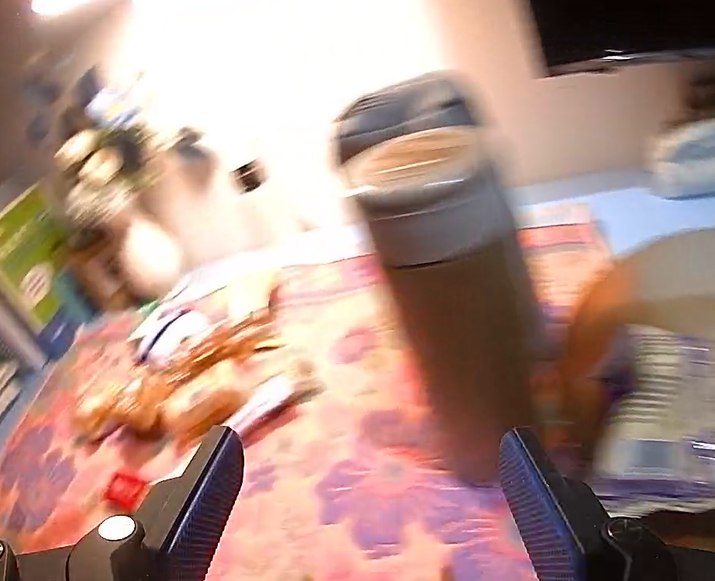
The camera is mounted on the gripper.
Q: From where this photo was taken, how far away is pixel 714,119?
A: Around 374 millimetres.
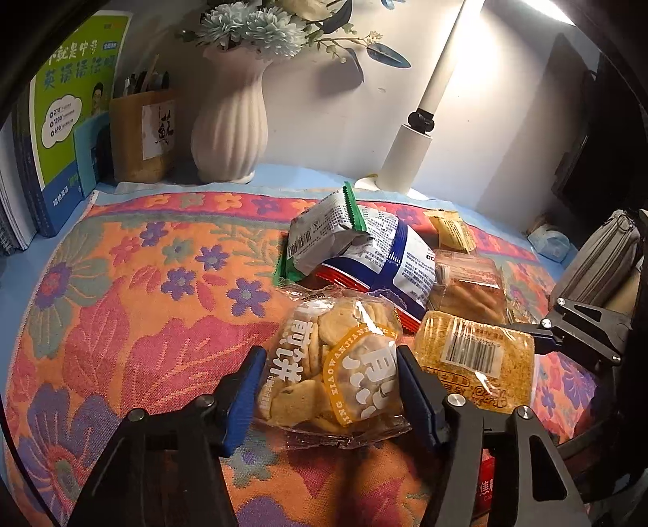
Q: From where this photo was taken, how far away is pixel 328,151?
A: Around 340 millimetres.
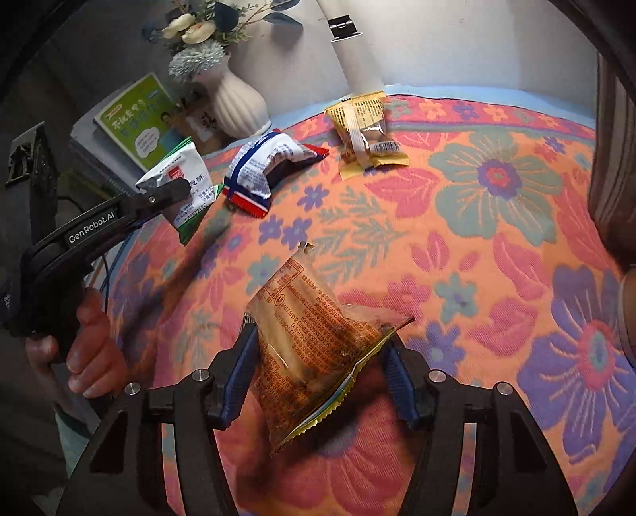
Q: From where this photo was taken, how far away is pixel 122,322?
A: Around 246 millimetres.
